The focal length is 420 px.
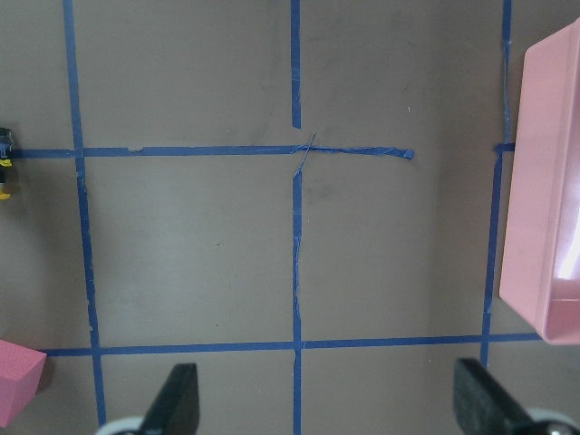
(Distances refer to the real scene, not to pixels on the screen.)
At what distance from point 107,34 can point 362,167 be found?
0.31 metres

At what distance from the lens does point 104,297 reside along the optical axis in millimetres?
495

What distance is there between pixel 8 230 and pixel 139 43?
0.26 metres

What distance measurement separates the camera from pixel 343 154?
0.48 m

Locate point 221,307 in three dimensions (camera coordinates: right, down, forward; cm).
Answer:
(-8.3, 10.6, 50.3)

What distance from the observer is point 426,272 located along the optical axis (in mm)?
507

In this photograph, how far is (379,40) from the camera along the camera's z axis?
0.46m

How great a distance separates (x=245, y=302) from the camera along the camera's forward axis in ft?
1.65

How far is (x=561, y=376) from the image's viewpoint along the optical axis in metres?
0.54

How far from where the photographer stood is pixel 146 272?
49.2 cm

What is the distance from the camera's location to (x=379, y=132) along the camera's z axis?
478 millimetres

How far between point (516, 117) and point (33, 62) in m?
0.54

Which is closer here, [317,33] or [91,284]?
[317,33]

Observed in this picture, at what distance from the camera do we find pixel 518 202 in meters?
0.47

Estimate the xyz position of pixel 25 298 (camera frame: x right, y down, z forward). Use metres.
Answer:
(-0.311, 0.093, 0.491)

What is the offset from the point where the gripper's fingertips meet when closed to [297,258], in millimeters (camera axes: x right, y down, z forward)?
(-5, -11, 337)

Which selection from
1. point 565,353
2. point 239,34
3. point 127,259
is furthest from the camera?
point 565,353

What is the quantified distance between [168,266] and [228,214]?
0.10 meters

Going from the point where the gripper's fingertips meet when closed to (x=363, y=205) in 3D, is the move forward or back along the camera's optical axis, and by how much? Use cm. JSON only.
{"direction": "forward", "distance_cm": 33.0}

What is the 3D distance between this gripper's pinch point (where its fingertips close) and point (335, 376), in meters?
0.39

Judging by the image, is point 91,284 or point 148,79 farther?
point 91,284

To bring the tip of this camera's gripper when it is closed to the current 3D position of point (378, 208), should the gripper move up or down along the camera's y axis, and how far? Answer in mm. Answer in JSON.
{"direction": "up", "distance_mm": 70}

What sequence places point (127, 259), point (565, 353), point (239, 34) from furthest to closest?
point (565, 353) → point (127, 259) → point (239, 34)

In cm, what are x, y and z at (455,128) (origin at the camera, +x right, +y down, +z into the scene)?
(18.8, -10.4, 48.1)

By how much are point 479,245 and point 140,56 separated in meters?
0.44

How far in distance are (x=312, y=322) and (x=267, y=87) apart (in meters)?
0.28

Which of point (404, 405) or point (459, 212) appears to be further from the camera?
point (404, 405)
